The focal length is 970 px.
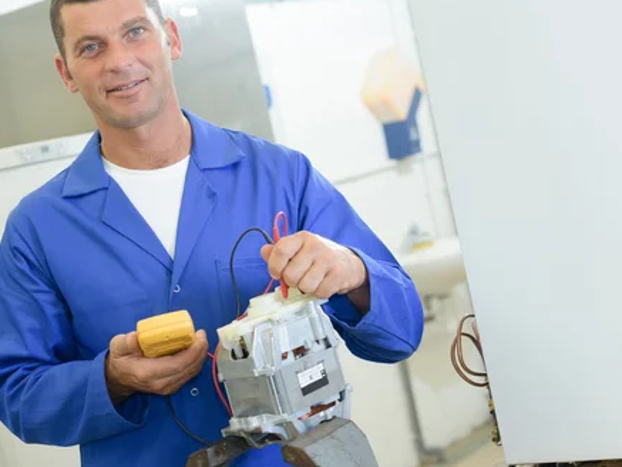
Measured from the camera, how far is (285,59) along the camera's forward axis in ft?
12.2

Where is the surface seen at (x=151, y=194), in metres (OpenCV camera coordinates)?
(-0.24, -0.06, 1.45)

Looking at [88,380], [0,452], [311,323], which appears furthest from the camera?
[0,452]

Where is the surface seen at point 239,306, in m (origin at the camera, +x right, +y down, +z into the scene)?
(-0.10, 0.10, 1.38)

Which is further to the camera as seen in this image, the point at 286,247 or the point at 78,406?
the point at 78,406

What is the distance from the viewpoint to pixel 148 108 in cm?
140

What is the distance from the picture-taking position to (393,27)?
166 inches

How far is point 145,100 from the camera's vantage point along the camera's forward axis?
1399 millimetres

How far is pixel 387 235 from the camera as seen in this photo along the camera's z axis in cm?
395

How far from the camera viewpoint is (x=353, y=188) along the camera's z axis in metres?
3.89

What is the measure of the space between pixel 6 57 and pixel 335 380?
183 centimetres

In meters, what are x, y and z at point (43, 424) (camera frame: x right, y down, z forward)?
(-0.36, 0.26, 1.32)

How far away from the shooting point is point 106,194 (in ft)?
4.67

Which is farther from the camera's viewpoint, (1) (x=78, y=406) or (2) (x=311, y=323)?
(1) (x=78, y=406)

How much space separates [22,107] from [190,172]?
130 cm

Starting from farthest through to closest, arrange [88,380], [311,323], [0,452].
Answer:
[0,452]
[88,380]
[311,323]

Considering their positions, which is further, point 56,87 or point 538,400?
point 56,87

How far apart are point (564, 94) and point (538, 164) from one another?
10 centimetres

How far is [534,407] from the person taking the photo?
4.49 ft

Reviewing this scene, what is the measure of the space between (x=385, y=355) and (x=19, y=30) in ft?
5.21

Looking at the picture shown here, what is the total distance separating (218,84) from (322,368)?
74.0 inches

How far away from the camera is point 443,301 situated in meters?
4.02

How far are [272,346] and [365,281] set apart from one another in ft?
0.84
